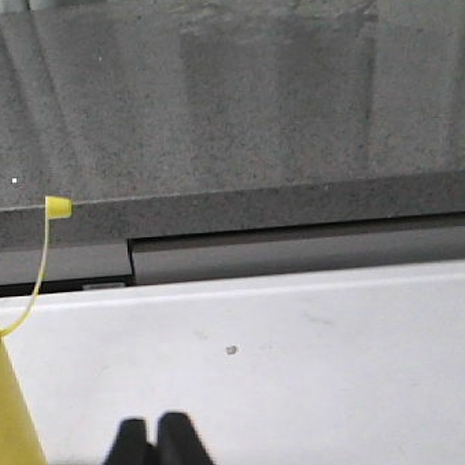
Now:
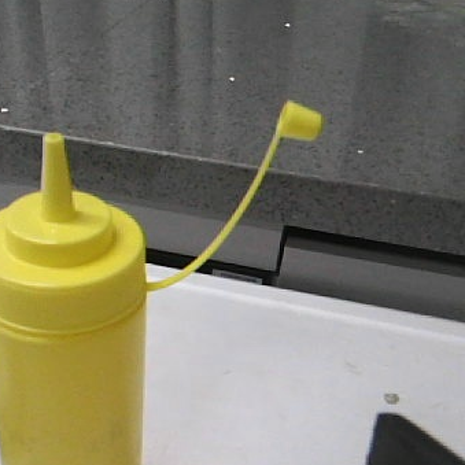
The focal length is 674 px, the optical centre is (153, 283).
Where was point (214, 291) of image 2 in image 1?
[86, 304]
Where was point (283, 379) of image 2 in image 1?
[149, 360]
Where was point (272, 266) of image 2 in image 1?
[128, 271]
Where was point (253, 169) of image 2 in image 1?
[84, 204]
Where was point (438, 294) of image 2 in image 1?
[255, 259]
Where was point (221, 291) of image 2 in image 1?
[92, 302]
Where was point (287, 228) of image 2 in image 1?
[128, 240]
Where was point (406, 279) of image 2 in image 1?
[229, 254]
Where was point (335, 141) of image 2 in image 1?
[145, 163]
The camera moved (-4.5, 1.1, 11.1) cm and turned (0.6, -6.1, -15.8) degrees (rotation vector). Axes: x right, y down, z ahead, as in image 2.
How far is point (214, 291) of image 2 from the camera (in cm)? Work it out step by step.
In image 1: (86, 304)
Lens distortion: small
Corrected for the turn = (86, 304) rotated by (-0.6, 6.1, 15.8) degrees = (153, 302)
Shift in x = 153 − 214 = -61 px
Pixels from centre = 153 − 153 = 0 px
Depth = (focal length × move right − pixels from centre × move ahead) ÷ shift = (674 × (-4.5) − 0 × 11.1) ÷ (-61) = (-3033 − 0) ÷ (-61) = -3033 ÷ (-61) = 49.7 cm
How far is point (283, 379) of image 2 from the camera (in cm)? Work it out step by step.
In image 1: (149, 360)
Lens distortion: small
Corrected for the turn = (149, 360) rotated by (-0.6, 6.1, 15.8) degrees = (198, 373)
Shift in x = 198 − 283 = -85 px
Pixels from centre = 198 − 153 = 45 px
Depth = (focal length × move right − pixels from centre × move ahead) ÷ shift = (674 × (-4.5) − 45 × 11.1) ÷ (-85) = (-3033 − 499.5) ÷ (-85) = -3532.5 ÷ (-85) = 41.6 cm
